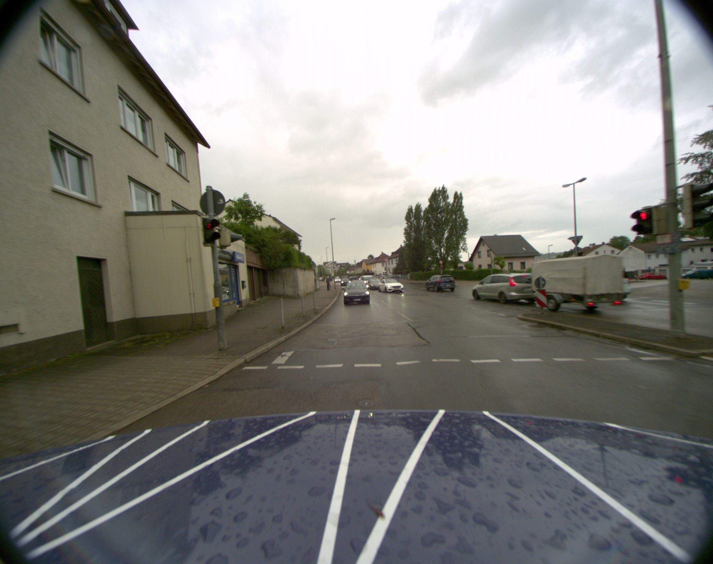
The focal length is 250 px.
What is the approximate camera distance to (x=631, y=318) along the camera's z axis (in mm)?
8489

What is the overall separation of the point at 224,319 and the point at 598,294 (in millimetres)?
13203

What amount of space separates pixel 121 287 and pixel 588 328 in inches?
528

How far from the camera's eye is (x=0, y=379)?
14.6 ft

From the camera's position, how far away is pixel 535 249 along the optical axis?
4932 cm

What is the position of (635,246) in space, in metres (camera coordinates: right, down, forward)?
(68.50, -9.42, 61.76)

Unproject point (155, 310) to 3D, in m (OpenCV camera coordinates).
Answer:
(-6.46, 0.82, 7.98)

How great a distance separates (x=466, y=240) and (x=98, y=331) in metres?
44.7

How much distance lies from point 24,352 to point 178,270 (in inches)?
146

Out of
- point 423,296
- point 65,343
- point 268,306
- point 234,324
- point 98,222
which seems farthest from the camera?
point 423,296

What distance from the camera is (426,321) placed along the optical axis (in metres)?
9.56

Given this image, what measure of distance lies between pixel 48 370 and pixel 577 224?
118 ft

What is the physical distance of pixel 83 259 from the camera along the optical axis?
6324 millimetres

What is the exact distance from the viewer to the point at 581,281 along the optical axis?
894 centimetres

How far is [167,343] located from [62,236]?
3439mm

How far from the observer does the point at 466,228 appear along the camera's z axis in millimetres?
43241

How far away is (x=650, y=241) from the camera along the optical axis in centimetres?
524

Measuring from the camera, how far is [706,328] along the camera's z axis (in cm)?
677

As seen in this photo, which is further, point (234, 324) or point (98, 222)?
point (234, 324)

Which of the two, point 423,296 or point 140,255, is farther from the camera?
point 423,296

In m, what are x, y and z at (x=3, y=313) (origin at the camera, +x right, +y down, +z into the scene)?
(-6.50, 0.53, 4.60)

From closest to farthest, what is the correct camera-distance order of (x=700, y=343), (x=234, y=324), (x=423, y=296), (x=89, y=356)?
(x=700, y=343) < (x=89, y=356) < (x=234, y=324) < (x=423, y=296)

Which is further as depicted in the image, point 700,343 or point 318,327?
point 318,327
